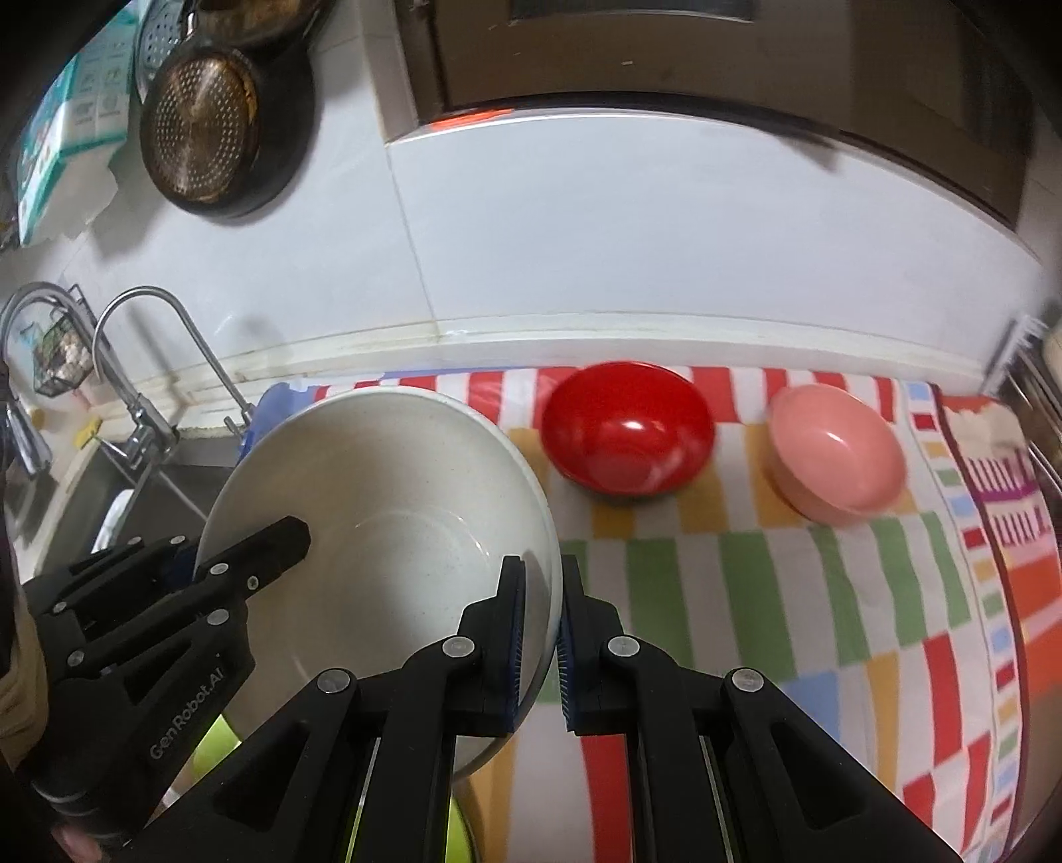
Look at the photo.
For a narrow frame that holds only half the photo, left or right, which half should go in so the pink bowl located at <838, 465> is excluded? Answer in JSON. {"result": "left"}
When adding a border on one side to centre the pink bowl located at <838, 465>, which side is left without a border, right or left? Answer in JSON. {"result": "left"}
